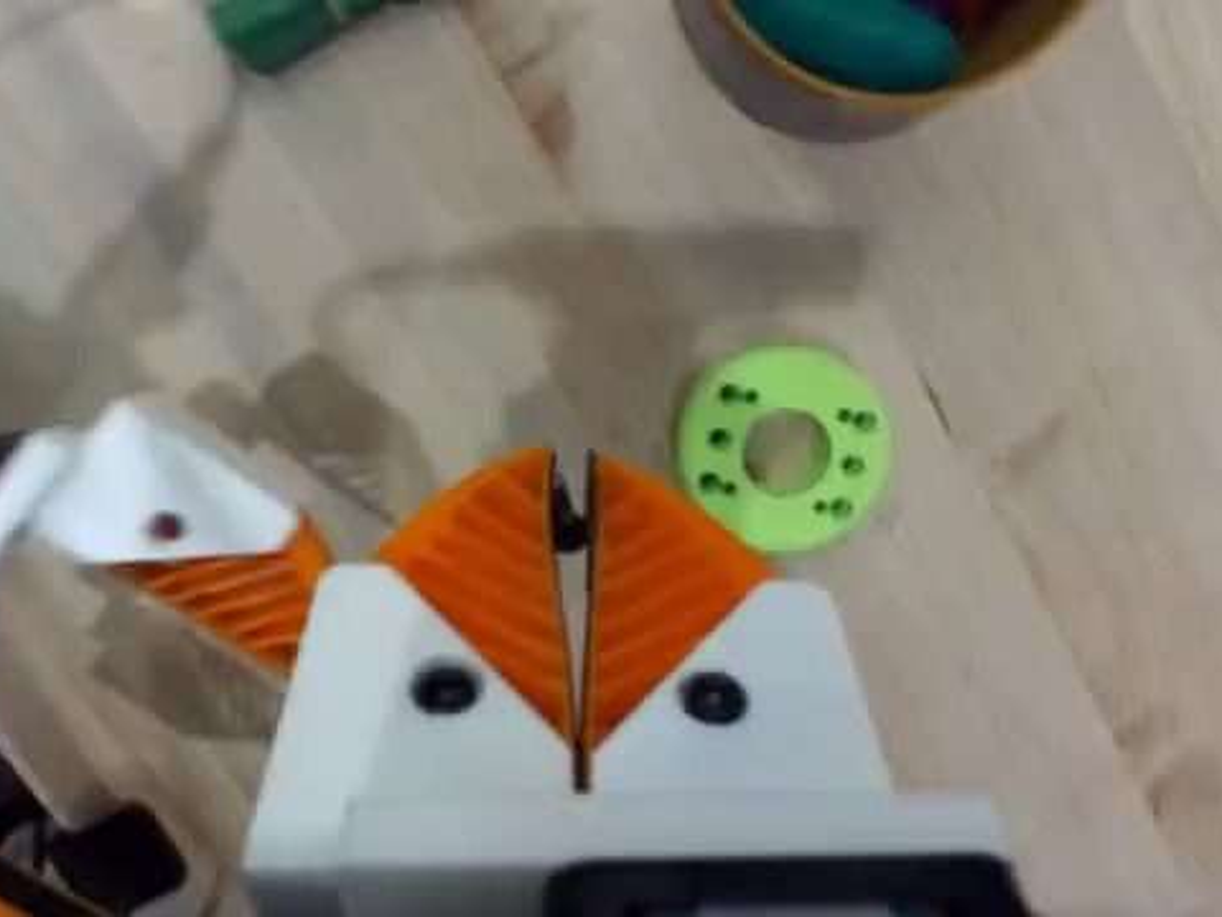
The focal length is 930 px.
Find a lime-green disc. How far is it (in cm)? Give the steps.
Position in the image: (800, 380)
Opposite edges: (704, 377), (864, 510)
Apparent size = √((864 - 704)² + (510 - 377)²) = 208 px
Physical size ≈ 9.1 cm
Depth = focal length × physical size / apparent size = 930 × 9.1 / 208 = 40.7 cm
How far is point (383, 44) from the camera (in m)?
0.374
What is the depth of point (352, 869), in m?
0.103
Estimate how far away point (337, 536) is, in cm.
41.5
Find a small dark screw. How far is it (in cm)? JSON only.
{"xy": [709, 691], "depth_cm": 14.0}
